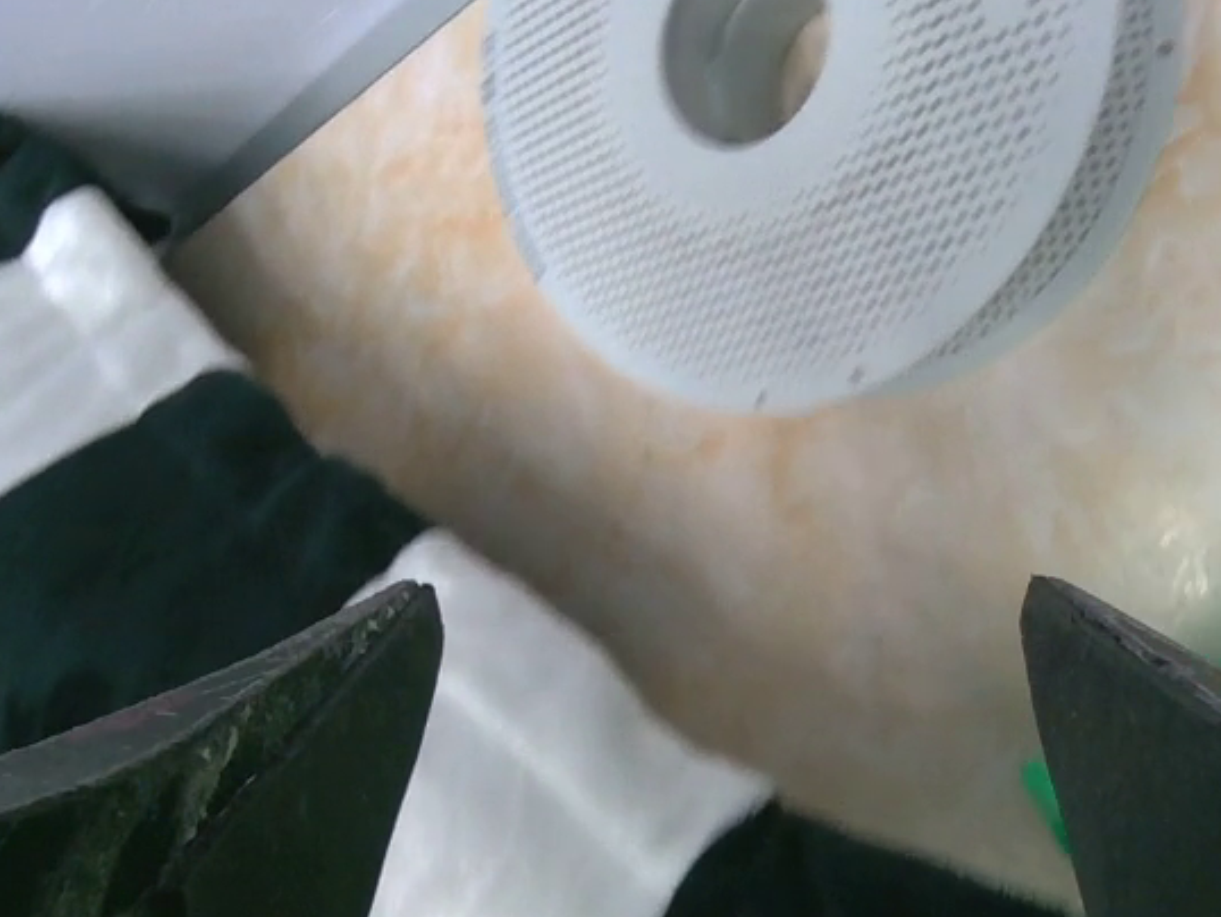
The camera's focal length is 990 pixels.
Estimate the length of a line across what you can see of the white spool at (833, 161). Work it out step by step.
Physical span: about 19.8 cm
Edge pixels: (493, 161), (1151, 161)
Span in pixels = 1151 - 493 = 658 px
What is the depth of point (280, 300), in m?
0.508
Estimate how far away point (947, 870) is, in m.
0.235
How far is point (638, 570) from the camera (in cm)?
39.2
